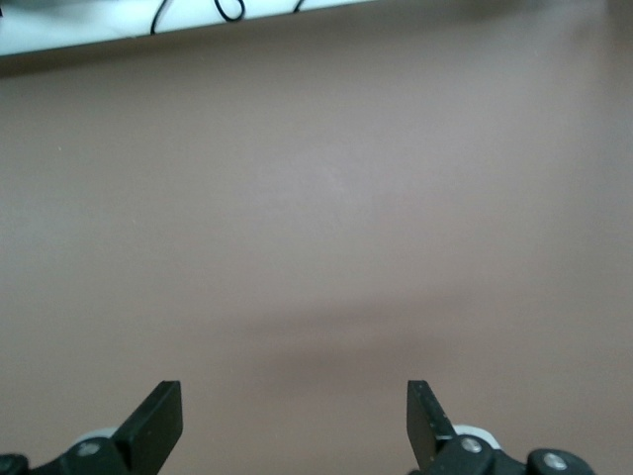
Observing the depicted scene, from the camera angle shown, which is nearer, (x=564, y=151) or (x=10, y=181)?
(x=564, y=151)

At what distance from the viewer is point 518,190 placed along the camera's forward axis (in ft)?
1.88

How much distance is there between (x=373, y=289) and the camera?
58.9 cm

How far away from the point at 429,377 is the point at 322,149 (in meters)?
0.39

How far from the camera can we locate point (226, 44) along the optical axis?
0.59 metres

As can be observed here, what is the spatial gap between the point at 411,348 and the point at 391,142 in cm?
31.8

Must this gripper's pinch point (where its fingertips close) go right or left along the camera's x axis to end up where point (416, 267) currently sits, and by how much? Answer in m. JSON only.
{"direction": "right", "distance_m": 0.159}

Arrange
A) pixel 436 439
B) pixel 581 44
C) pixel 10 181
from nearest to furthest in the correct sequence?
1. pixel 436 439
2. pixel 581 44
3. pixel 10 181

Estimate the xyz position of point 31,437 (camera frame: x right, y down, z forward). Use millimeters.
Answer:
(-472, 321, 623)

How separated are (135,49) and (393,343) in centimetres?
60.9

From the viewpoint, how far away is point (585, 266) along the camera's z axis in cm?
57.2

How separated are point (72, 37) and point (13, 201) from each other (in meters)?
0.28

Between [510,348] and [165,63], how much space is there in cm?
69.1

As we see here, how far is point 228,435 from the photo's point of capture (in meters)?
0.61

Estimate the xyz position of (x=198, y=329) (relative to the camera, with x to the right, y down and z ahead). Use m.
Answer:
(-0.192, 0.138, 0.604)

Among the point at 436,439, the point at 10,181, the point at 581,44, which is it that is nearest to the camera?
the point at 436,439

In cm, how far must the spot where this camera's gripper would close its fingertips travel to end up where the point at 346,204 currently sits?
44.2

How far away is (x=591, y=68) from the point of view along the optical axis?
56.4cm

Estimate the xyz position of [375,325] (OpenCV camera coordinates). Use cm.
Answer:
(8.6, 12.8, 59.0)

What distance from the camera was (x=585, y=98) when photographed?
1.856ft

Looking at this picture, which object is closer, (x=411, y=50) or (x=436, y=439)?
(x=436, y=439)

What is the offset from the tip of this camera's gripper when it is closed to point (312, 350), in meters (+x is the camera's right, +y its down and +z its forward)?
(-0.001, 0.107, 0.432)

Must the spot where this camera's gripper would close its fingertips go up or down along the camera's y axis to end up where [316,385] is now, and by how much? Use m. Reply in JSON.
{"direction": "down", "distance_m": 0.162}

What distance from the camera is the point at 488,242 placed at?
1.897ft

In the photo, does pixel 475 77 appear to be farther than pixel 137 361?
No

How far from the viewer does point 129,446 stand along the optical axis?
0.370 ft

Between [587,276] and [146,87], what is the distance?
2.413 ft
